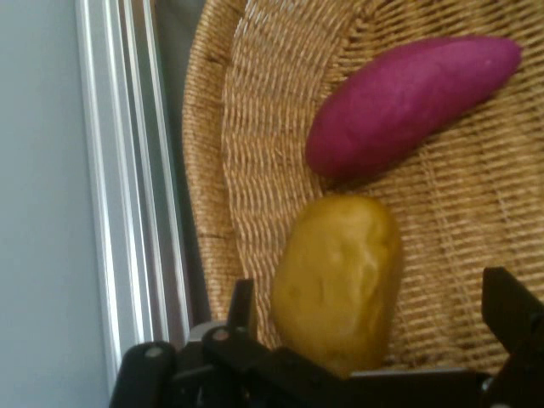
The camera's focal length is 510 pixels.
Find the distance between the spot at pixel [471, 259] and the sweet potato at [408, 101].
A) 0.085 m
B) 0.222 m
C) 0.138 m
A
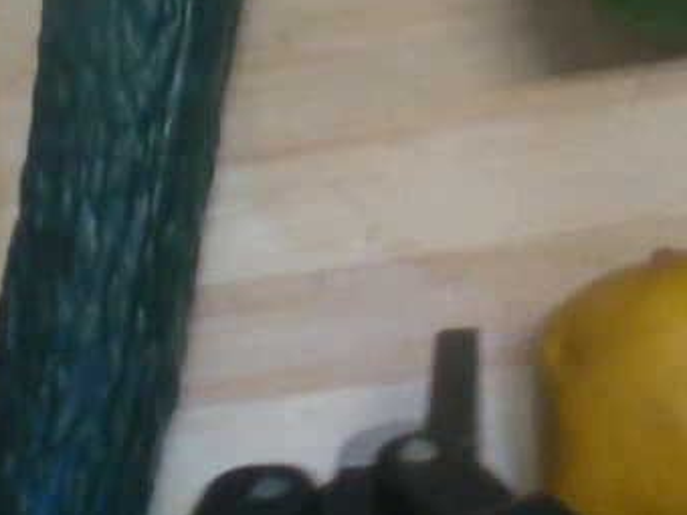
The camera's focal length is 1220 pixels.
Find the distance between the spot at pixel [207, 449] and the spot at pixel [207, 99].
A) 0.112 m
B) 0.071 m
B
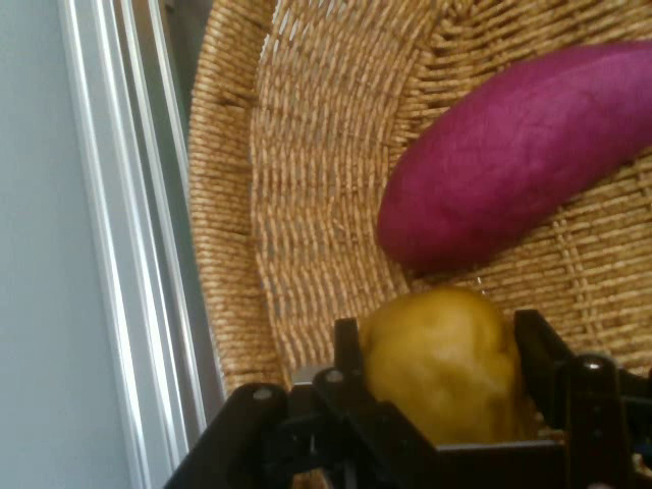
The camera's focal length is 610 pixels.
Find the distance between the spot at pixel [405, 448] and the sweet potato at [520, 153].
A) 0.342 m
B) 0.191 m
C) 0.106 m
C
